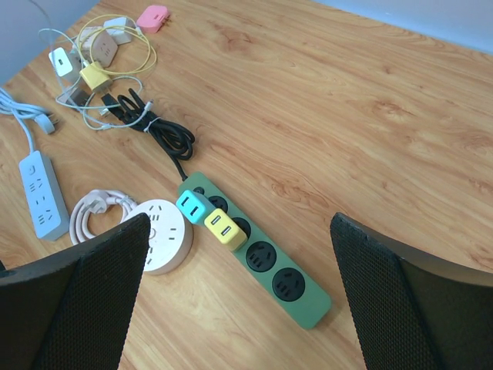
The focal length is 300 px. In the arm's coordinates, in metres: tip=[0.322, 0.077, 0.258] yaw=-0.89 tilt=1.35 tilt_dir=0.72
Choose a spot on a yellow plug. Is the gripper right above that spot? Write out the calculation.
Yellow plug: at (218, 221)
Where the gripper would land: (281, 288)
Error right in the picture ≈ -0.062 m
Error up in the picture ≈ 0.067 m
Picture right, in the arm's axes = (cos(yaw), sin(yaw)) = (cos(-0.89), sin(-0.89)) = (0.629, -0.777)
Picture up, in the arm's axes = (-sin(yaw), cos(yaw)) = (0.777, 0.629)
Move = error right × picture right + error up × picture up = -0.062 × (0.629, -0.777) + 0.067 × (0.777, 0.629) = (0.013, 0.090) m
New position = tip + move = (0.322, 0.077) + (0.013, 0.090) = (0.335, 0.167) m
Distance to move = √(0.013² + 0.090²) = 0.091 m
Lined up (within 0.02 m)? 0.091 ≥ 0.02, so no
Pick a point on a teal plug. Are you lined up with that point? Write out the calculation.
Teal plug: at (196, 207)
Where the gripper would land: (281, 288)
Error right in the picture ≈ -0.089 m
Error up in the picture ≈ 0.086 m
Picture right, in the arm's axes = (cos(yaw), sin(yaw)) = (cos(-0.89), sin(-0.89)) = (0.629, -0.777)
Picture up, in the arm's axes = (-sin(yaw), cos(yaw)) = (0.777, 0.629)
Move = error right × picture right + error up × picture up = -0.089 × (0.629, -0.777) + 0.086 × (0.777, 0.629) = (0.011, 0.123) m
New position = tip + move = (0.322, 0.077) + (0.011, 0.123) = (0.333, 0.200) m
Distance to move = √(0.011² + 0.123²) = 0.123 m
Lined up (within 0.02 m)? 0.123 ≥ 0.02, so no
